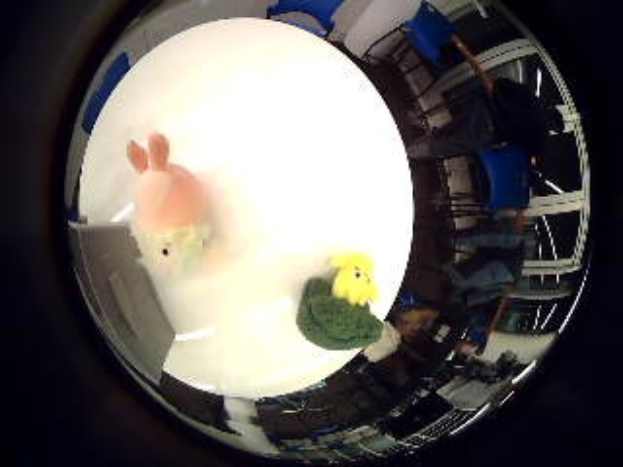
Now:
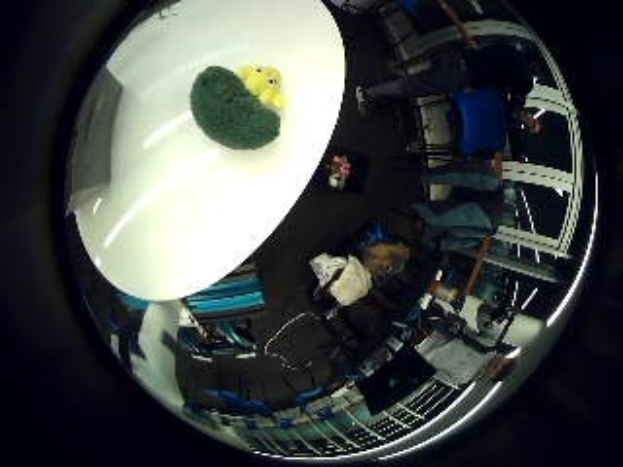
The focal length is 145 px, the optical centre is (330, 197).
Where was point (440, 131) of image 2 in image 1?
[462, 177]
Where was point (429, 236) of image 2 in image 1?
[456, 293]
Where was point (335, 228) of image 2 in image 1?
hidden
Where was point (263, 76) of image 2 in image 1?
[365, 283]
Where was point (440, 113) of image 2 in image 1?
[462, 160]
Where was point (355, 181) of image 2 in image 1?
hidden
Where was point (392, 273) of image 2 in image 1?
[420, 329]
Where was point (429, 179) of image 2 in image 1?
[458, 242]
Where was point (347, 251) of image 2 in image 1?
hidden
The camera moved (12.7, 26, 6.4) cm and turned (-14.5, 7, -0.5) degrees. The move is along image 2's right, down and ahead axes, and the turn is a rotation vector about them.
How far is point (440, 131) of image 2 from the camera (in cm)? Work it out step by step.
Match in image 1: (462, 177)
Lens distortion: too large to triangulate
Depth by eye ≈ 174.4 cm
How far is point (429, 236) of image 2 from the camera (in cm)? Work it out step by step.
Match in image 1: (456, 293)
Lens distortion: too large to triangulate
Depth by eye ≈ 109.0 cm
